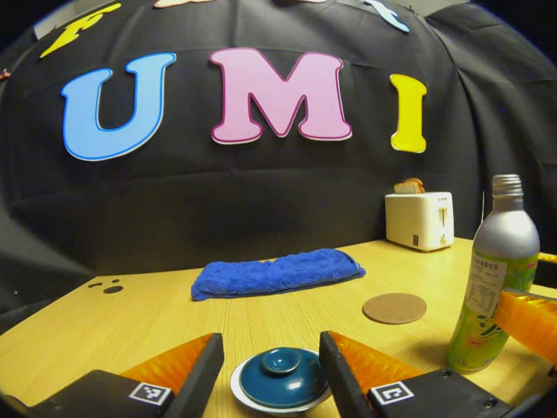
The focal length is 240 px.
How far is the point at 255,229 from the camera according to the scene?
0.589 m

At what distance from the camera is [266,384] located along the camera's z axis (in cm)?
10.2

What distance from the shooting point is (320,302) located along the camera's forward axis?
1.143ft

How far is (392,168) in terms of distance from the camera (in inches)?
24.64

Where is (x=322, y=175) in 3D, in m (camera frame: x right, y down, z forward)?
(0.115, -0.101, 0.604)

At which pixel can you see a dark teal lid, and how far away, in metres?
[279, 381], 0.102 metres

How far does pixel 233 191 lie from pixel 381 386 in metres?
0.535

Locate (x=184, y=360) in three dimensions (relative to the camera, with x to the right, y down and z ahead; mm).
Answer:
(-50, 91, 92)

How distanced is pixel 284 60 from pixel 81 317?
2.672 feet

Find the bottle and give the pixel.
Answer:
(493,283)

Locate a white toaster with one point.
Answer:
(420, 219)

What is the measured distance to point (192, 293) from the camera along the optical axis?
0.391 metres

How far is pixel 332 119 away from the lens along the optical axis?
22.37 inches

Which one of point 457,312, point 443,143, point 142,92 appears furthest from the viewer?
point 443,143

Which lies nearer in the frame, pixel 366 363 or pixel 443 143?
pixel 366 363

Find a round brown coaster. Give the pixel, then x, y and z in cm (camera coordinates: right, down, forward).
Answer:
[394,308], at (16.7, 15.5, 27.4)

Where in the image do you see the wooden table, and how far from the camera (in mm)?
(133,320), 296 mm

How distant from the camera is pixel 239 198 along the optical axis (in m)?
0.564

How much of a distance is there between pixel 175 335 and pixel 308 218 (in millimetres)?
457

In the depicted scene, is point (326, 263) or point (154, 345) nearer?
point (154, 345)

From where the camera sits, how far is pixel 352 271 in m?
0.427

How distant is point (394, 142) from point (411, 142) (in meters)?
0.060

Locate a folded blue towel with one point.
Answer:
[275, 271]
